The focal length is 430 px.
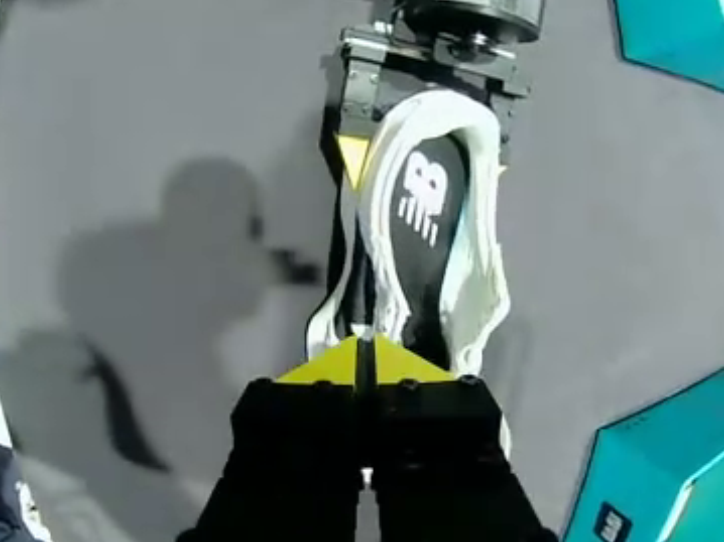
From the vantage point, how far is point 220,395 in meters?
0.323

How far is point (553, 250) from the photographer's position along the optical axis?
360mm

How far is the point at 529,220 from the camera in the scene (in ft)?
1.147

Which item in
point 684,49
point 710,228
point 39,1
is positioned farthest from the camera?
point 710,228

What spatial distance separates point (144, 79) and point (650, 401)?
63.0 cm

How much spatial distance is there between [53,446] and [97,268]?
0.194m

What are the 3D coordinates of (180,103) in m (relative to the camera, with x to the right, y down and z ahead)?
(-0.136, -0.118, 0.278)

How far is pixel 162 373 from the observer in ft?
1.020

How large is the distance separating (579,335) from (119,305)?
1.346 ft

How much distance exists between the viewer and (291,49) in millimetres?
286

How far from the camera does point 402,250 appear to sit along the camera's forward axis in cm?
29.4

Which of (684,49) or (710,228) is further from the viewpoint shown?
(710,228)

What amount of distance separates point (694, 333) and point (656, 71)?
333mm

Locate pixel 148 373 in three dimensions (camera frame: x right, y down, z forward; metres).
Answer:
(-0.169, 0.090, 0.309)

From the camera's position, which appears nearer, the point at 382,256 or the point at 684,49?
the point at 382,256

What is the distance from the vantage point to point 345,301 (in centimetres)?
30.6

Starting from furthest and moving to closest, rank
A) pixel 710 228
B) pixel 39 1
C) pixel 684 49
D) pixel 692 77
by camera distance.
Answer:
1. pixel 710 228
2. pixel 692 77
3. pixel 684 49
4. pixel 39 1

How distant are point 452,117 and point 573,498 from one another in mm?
480

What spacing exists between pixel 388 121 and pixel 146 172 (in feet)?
0.596

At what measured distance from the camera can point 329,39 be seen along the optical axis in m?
0.290

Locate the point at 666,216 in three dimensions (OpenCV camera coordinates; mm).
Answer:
(339, -43, 387)

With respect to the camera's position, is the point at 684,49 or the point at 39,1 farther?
the point at 684,49

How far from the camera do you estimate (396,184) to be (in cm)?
28.3
